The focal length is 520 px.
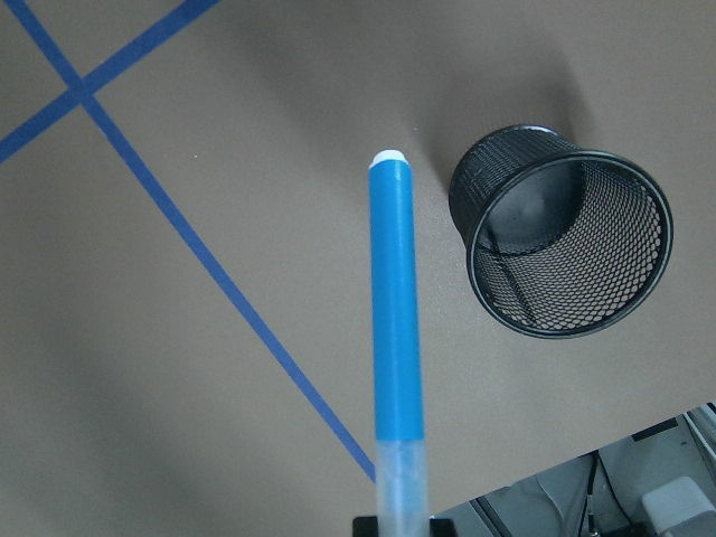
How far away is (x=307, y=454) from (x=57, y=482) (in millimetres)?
222

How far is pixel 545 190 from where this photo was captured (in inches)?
12.59

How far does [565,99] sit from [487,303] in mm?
138

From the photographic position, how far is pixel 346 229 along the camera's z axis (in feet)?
1.112

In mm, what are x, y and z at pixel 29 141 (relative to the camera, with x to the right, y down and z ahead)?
(-207, -79, 323)

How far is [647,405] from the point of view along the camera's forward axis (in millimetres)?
385

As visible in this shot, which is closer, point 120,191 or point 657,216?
point 657,216

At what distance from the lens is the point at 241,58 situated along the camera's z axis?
0.299m

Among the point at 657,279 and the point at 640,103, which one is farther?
the point at 640,103

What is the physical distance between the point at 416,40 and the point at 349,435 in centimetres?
29.0

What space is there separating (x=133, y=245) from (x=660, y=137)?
341 millimetres

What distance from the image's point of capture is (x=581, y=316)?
0.839ft

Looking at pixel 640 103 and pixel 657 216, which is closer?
pixel 657 216

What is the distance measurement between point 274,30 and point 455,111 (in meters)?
0.114

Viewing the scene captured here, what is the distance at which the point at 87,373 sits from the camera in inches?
15.57

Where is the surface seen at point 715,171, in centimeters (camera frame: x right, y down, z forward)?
(21.8, -5.8, 31.3)

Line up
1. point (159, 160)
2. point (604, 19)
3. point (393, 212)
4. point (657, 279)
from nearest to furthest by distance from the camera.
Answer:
point (393, 212), point (657, 279), point (604, 19), point (159, 160)

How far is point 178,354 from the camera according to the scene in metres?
0.385

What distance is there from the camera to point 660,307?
353 millimetres

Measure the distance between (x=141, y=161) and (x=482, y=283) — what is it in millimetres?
223

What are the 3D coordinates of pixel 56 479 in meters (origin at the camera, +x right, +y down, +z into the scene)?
(-0.259, 0.183, 0.442)

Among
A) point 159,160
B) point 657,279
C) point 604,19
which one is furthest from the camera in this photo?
point 159,160

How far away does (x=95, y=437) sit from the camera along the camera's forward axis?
422mm
